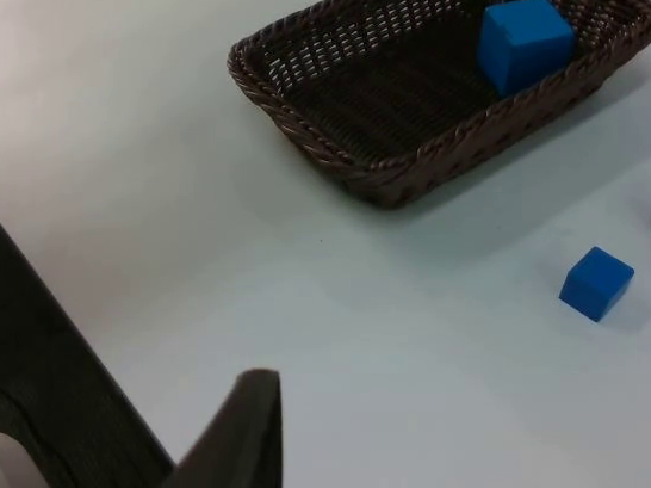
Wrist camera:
Counting pixel columns from the left edge, does the blue cube at [525, 39] come before the middle column?
(1) no (2) yes
(1)
If I'm setting the small blue block at [596, 282] down, will it need more room than the dark brown woven wicker basket at [369, 79]?
(1) no (2) yes
(1)
Which is more likely to get stuck when fed through a small hole, the small blue block at [596, 282] or the dark brown woven wicker basket at [369, 79]?
(1) the small blue block (2) the dark brown woven wicker basket
(2)
If you stood behind the camera looking the way it points, which hand would be on the side of the blue cube at [525, 39]: right or left?
(1) right (2) left
(1)
